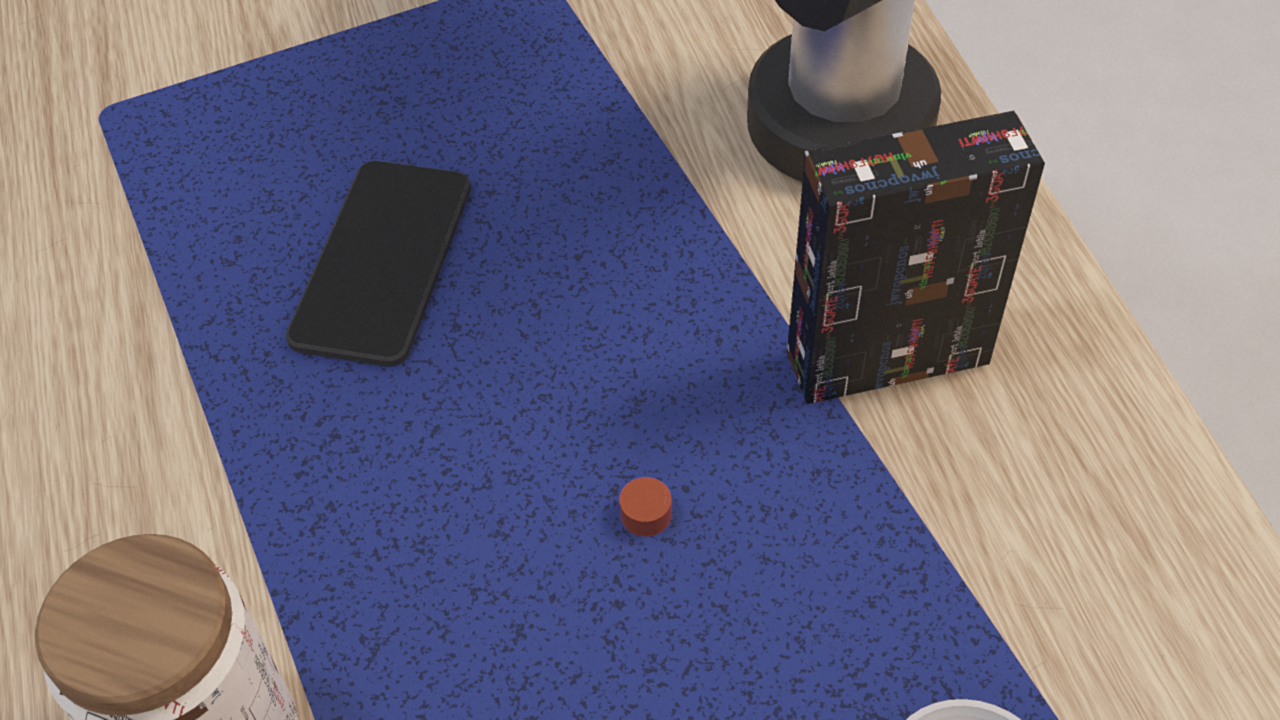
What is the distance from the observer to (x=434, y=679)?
69.5 cm

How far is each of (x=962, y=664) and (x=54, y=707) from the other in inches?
16.68

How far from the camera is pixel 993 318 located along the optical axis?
762mm

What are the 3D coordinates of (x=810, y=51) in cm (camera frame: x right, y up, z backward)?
(9.6, 17.3, -83.4)

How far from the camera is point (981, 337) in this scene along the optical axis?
0.77 meters

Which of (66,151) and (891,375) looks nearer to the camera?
(891,375)

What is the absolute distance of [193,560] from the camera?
0.59m

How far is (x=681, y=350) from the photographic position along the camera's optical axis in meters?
0.81

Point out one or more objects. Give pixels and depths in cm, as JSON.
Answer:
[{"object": "cap", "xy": [645, 506], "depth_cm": 73.2}, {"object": "jar", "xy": [155, 638], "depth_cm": 56.8}]

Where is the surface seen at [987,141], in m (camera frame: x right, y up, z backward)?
(0.159, 0.100, -0.682)

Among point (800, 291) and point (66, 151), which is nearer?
point (800, 291)

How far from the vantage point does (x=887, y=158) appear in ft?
2.22

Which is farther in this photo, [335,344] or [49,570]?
[335,344]

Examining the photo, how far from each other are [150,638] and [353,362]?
26.4cm

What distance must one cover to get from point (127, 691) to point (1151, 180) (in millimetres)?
1462

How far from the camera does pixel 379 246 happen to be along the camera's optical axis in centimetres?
84.7

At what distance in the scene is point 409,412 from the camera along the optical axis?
30.99 inches

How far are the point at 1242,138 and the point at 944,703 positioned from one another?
4.355ft
